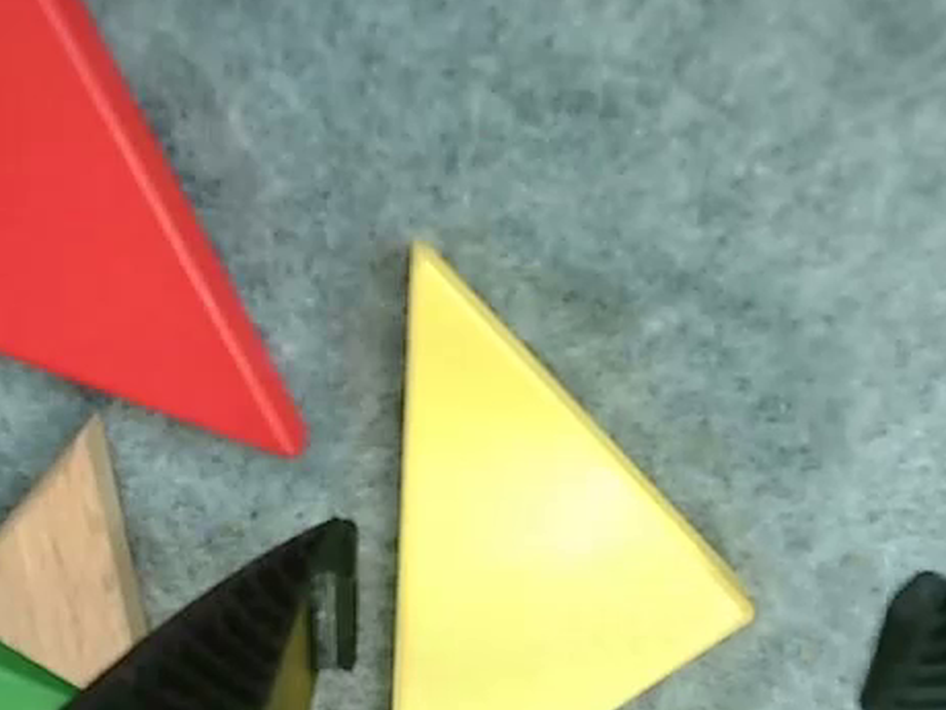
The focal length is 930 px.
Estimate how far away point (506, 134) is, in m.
0.110
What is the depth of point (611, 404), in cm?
12.3
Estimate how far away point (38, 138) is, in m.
0.101
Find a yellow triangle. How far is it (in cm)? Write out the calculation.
Position in the image: (560, 589)
Edges: (399, 546), (718, 559)
Span in pixels = √((718 - 399)² + (559 - 546)²) = 319 px
Physical span ≈ 4.2 cm
Depth = focal length · physical span / span in pixels = 930 · 4.2 / 319 = 12.2 cm
